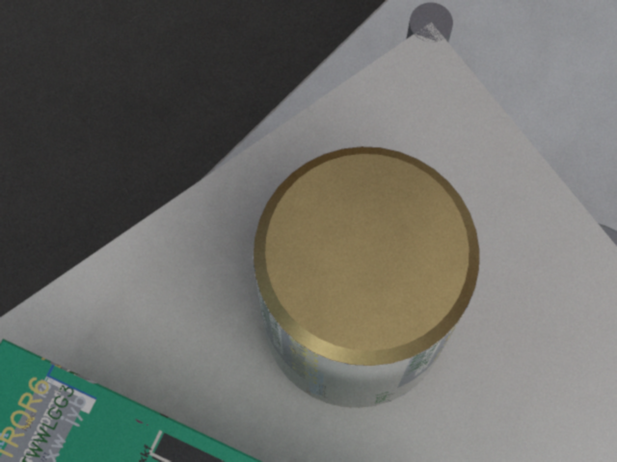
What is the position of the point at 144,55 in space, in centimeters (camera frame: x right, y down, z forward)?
(-23.1, -24.7, 177.3)

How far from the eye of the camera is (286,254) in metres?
0.41

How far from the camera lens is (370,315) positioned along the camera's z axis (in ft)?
1.32

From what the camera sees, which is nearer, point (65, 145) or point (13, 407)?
point (13, 407)

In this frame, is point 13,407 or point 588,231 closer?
point 13,407

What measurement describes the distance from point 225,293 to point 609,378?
15.9 cm

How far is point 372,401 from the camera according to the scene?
486 mm

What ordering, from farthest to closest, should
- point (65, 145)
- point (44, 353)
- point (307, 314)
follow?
point (65, 145), point (44, 353), point (307, 314)

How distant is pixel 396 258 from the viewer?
407 mm

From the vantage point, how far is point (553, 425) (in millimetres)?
502

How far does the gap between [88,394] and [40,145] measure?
4.477 feet

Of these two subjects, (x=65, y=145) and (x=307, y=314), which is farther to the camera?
(x=65, y=145)

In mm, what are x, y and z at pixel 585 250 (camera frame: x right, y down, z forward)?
(115, 8, 522)

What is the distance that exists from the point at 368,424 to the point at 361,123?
128 millimetres

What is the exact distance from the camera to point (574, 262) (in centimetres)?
52.0

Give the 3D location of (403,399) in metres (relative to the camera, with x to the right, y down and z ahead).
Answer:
(0.038, 0.068, 0.505)

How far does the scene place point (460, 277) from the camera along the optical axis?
405mm

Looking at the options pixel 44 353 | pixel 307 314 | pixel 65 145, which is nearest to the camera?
pixel 307 314

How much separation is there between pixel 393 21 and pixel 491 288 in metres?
0.50

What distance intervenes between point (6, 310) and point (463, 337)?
1.25m

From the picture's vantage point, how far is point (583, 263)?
1.707ft

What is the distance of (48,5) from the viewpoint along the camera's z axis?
70.62 inches

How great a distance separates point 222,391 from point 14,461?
0.11 m
